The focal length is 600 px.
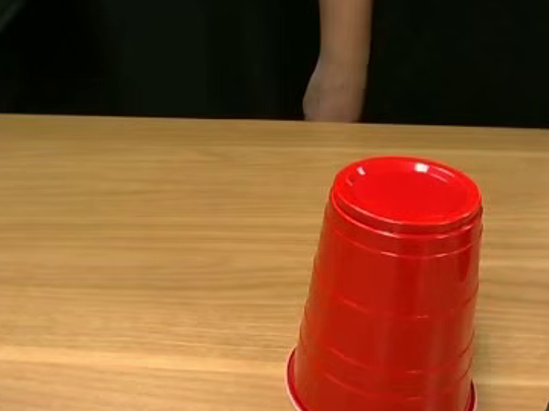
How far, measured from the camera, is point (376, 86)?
638 mm

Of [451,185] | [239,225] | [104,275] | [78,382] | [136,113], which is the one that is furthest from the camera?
[136,113]

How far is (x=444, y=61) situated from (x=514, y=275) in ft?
0.978

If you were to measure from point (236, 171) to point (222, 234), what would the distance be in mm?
101

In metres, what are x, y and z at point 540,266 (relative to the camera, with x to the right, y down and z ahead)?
(0.176, 0.041, 0.402)

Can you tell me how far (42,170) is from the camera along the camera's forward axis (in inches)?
20.31

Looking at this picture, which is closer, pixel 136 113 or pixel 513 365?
pixel 513 365

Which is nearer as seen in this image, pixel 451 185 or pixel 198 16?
pixel 451 185

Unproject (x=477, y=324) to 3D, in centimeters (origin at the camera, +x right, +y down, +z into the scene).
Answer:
(11.8, 7.0, 35.0)

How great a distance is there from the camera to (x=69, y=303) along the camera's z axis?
35.9cm

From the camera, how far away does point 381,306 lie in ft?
0.795

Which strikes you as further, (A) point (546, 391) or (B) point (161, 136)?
(B) point (161, 136)

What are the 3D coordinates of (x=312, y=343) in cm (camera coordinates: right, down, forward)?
(1.7, 6.4, 27.6)

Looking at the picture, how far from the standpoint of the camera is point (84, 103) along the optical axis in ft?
2.204

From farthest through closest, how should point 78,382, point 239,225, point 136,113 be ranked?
point 136,113 → point 239,225 → point 78,382

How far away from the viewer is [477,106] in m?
0.637

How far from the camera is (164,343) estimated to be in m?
0.331

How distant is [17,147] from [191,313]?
30.6 centimetres

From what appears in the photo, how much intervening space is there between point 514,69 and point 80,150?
0.436 meters

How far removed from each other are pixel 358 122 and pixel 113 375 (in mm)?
432

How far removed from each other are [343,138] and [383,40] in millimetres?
116

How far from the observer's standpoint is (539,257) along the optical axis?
0.411m

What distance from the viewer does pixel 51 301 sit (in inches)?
14.19
